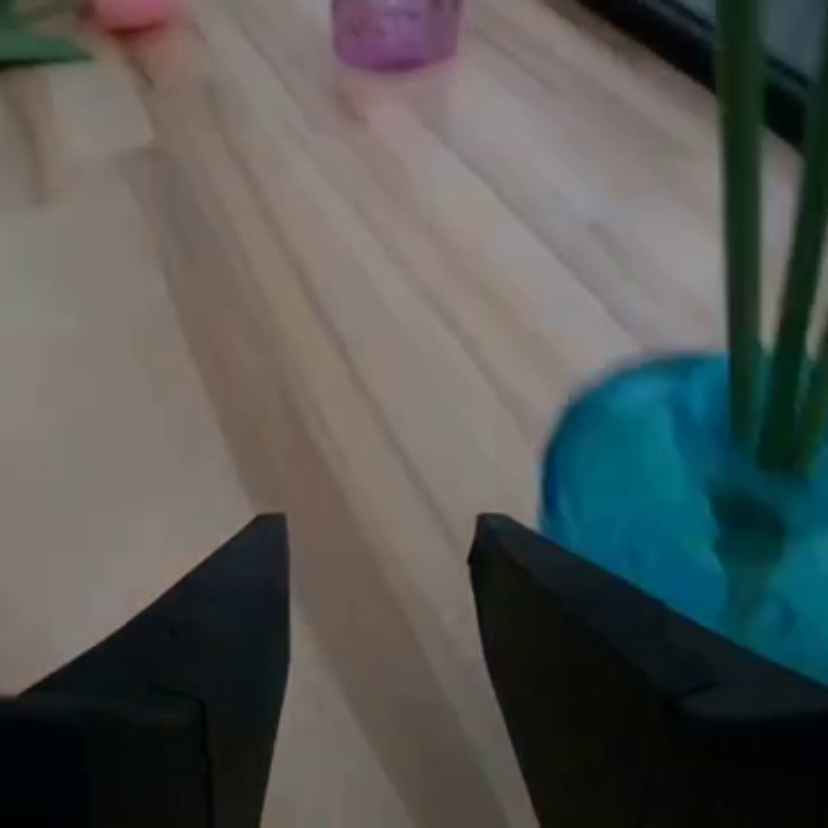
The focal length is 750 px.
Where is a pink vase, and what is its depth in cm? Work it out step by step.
Position in the image: (394, 35)
Endpoints: (334, 35), (456, 35)
Apparent size = 456 − 334 = 122 px
True size ≈ 6.3 cm
Distance = focal length × true size ÷ apparent size = 750 × 6.3 ÷ 122 = 38.7 cm
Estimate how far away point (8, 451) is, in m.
0.25
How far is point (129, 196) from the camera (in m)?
0.33
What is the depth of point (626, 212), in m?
0.30
